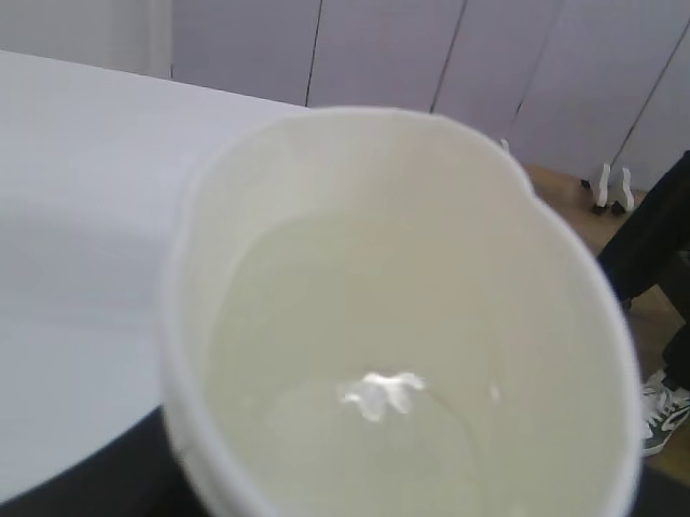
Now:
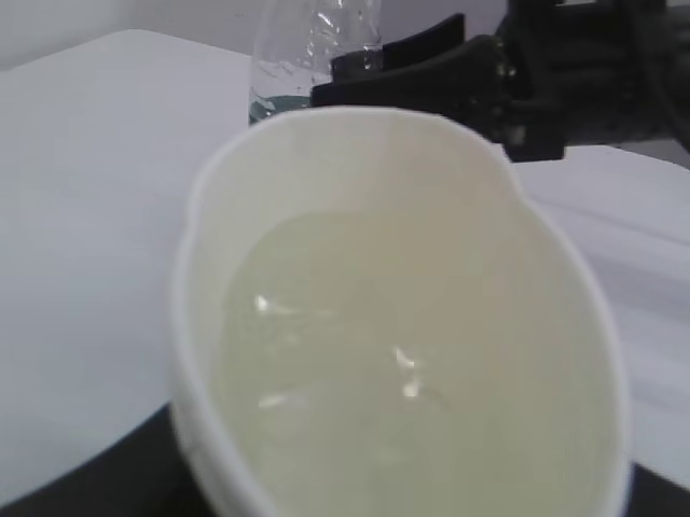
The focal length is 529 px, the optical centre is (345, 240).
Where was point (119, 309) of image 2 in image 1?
out of view
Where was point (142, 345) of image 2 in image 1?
out of view
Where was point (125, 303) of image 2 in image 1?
out of view
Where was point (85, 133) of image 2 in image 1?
out of view
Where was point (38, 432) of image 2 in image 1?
out of view
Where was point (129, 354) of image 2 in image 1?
out of view
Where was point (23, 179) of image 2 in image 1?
out of view
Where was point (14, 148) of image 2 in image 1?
out of view
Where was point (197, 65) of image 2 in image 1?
out of view
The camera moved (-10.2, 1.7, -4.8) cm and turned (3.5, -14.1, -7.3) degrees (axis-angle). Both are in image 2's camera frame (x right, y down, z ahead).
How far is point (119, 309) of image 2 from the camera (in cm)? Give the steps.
In image 1: out of view, so can't triangulate
Depth by eye: about 23.3 cm
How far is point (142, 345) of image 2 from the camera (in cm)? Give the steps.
In image 1: out of view, so can't triangulate
Depth by eye: about 21.9 cm
